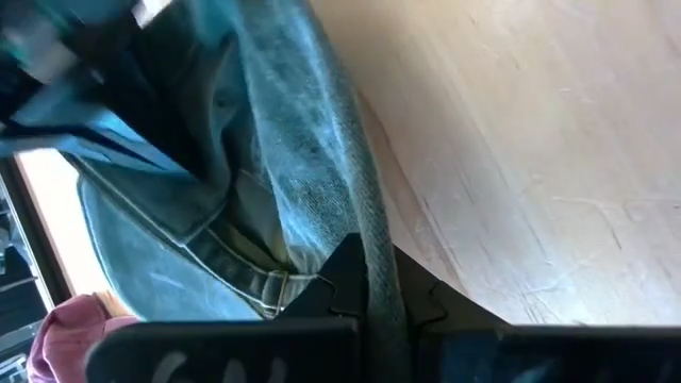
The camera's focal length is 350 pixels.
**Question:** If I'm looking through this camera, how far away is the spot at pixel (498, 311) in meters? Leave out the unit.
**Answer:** 0.126

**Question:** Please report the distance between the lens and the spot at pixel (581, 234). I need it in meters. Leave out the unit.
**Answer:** 0.106

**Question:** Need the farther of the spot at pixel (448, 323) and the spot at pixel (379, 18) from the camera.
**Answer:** spot at pixel (379, 18)

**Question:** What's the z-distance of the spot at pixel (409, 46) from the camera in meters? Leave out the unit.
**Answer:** 0.125

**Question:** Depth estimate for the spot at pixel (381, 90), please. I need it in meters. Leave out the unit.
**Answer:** 0.135

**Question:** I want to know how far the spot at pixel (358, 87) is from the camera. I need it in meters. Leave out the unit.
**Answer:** 0.140

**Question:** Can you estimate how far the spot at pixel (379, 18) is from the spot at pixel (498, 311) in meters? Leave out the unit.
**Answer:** 0.117

